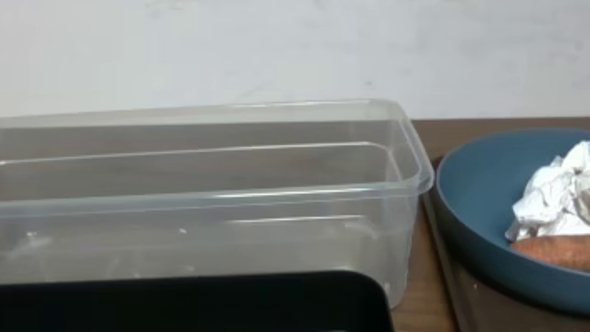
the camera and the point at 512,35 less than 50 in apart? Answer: Yes
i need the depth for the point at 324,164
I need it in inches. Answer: The point at 324,164 sits about 16.4 in away.
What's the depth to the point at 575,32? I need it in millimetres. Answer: About 565 mm from the camera.
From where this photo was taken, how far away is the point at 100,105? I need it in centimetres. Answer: Around 63.9 cm.
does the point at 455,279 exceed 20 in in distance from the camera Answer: No
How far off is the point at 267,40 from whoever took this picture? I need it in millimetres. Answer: Roughly 591 mm from the viewpoint.
